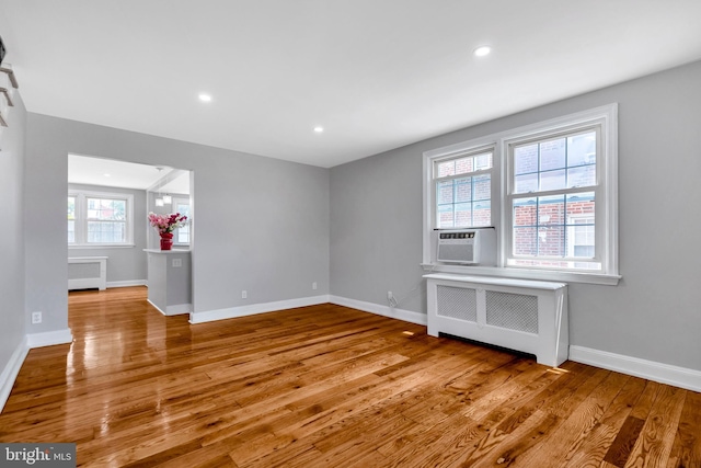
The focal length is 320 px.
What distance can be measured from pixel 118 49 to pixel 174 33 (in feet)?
1.67

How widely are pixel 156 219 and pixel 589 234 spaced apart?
5.93m

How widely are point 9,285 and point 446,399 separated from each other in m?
3.43

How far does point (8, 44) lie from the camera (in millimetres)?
2143

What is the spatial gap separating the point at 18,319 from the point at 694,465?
4.88 meters

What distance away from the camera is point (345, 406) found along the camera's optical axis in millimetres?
2180

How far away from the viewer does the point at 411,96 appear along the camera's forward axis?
119 inches

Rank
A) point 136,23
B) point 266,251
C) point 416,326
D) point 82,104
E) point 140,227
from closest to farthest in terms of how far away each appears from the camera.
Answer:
point 136,23
point 82,104
point 416,326
point 266,251
point 140,227

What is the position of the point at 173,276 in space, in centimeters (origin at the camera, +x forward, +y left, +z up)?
(482, 264, -64)

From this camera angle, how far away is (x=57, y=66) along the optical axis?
2.44m

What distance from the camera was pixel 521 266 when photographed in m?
3.40

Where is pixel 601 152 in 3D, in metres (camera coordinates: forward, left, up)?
(2.88, -2.23, 0.72)

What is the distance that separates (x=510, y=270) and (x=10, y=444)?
397 centimetres

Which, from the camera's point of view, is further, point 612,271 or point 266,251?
point 266,251

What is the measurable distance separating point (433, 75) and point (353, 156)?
255 centimetres

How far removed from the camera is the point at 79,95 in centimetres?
294

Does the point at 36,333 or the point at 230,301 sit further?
the point at 230,301

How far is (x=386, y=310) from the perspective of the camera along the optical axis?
188 inches

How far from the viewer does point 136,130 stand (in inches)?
154

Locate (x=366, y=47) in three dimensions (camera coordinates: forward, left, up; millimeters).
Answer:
(2232, -110, 1285)

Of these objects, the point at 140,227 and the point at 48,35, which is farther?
the point at 140,227

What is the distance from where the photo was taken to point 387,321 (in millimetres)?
4441

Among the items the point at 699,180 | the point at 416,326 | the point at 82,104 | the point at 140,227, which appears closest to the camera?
the point at 699,180
